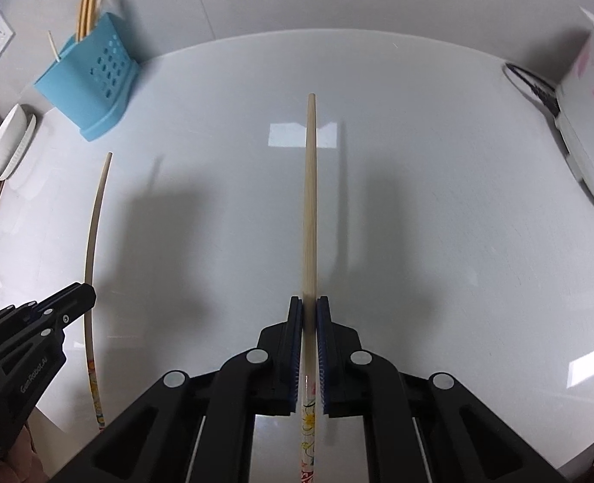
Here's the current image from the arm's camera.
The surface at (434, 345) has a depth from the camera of 153 millimeters.
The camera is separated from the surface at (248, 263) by 186 millimeters.
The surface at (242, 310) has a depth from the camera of 177 millimeters.
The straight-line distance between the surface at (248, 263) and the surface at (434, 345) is 143 millimeters.
